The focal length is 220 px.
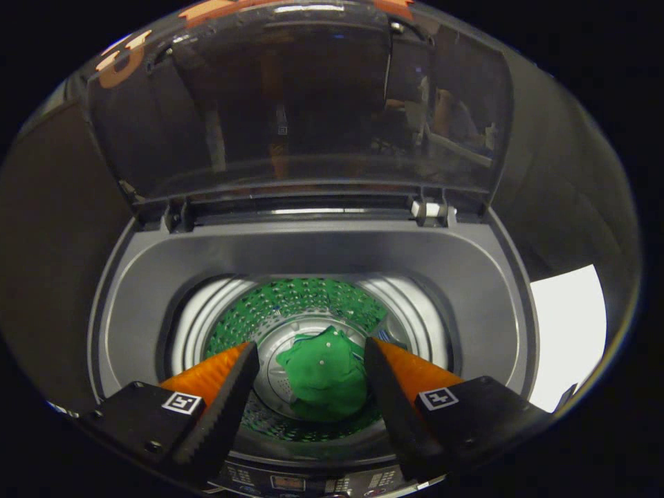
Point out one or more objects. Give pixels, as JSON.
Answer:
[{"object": "control panel", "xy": [292, 481]}, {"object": "steel drum", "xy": [202, 322]}, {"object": "crumpled green garment", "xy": [323, 377]}, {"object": "top-loading washing machine", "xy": [312, 253]}]

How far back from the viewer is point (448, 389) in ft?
0.233

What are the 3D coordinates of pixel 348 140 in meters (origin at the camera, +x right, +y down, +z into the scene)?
(0.017, -0.113, 0.180)

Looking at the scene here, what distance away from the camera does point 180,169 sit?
178 mm

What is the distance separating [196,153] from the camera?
0.170 metres

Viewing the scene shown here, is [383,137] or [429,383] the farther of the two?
[383,137]

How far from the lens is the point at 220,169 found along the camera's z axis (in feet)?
0.617

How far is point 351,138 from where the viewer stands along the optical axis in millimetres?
178

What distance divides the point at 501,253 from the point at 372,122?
19.4 centimetres

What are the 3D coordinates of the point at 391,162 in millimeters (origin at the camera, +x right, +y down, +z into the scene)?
(60, -97, 197)

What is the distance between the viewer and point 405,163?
0.197 m

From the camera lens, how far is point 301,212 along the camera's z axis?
0.748 feet

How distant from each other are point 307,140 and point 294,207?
83mm

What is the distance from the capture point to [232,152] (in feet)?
0.581

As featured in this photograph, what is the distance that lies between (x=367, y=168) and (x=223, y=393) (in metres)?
0.229

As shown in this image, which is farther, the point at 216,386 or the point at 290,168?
the point at 290,168

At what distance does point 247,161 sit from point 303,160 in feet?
0.175
